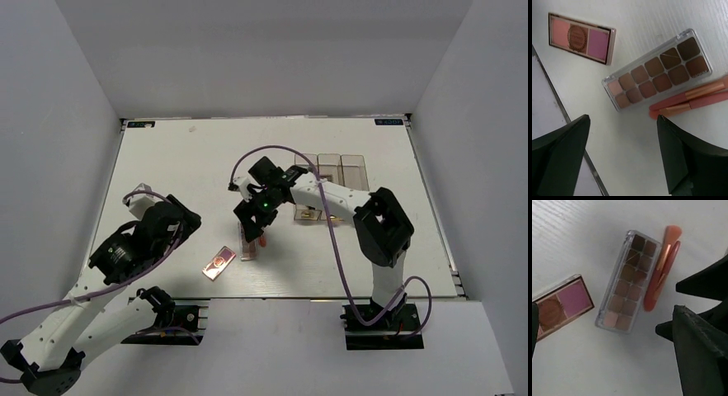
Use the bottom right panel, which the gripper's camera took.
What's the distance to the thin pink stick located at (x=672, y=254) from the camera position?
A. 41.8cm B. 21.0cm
A
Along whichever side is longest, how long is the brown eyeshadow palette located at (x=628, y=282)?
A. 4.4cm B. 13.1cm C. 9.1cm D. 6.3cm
B
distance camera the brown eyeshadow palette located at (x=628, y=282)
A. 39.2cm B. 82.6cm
A
